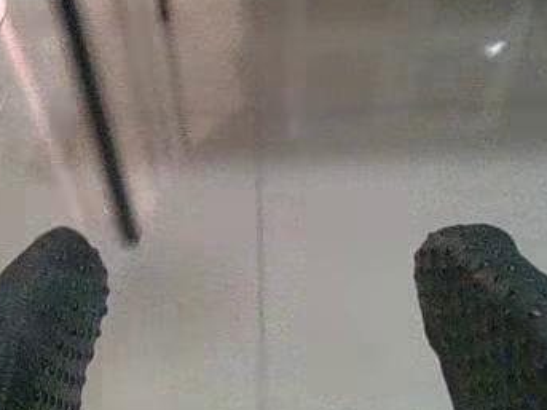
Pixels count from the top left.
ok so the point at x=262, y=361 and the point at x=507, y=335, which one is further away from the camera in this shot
The point at x=262, y=361, it's more distant.

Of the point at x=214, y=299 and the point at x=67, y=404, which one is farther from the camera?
The point at x=214, y=299 is further.

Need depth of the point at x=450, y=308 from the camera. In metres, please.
Approximately 0.093 meters.

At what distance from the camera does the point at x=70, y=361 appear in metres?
Roughly 0.082 meters from the viewpoint.

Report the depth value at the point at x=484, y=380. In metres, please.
About 0.083 meters.

